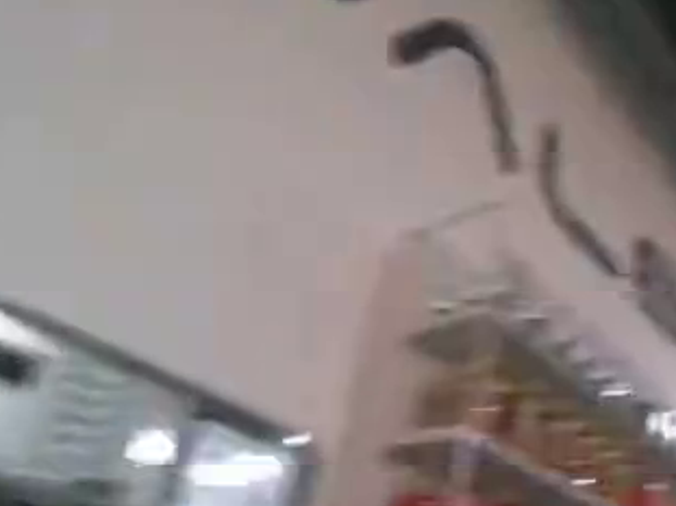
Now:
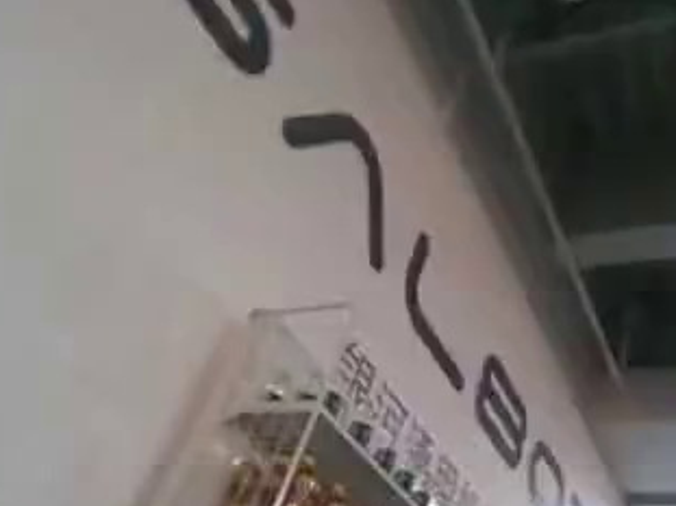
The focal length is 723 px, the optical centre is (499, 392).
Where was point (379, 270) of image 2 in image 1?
[512, 174]
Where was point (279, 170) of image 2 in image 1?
[394, 95]
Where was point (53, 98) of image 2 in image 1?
[187, 69]
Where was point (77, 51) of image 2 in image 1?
[196, 17]
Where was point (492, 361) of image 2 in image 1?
[641, 243]
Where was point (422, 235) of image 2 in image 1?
[548, 129]
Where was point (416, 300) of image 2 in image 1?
[554, 196]
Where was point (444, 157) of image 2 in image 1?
[554, 38]
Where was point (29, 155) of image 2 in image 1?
[181, 127]
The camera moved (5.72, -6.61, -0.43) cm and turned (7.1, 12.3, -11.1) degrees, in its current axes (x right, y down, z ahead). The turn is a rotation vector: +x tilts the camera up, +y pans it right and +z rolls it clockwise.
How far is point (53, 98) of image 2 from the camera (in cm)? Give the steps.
Same point in image 1: (187, 69)
Lens distortion: too large to triangulate
Depth ~ 165.7 cm
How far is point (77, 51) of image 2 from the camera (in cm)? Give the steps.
Same point in image 1: (196, 17)
Lens distortion: too large to triangulate
Depth ~ 171.8 cm
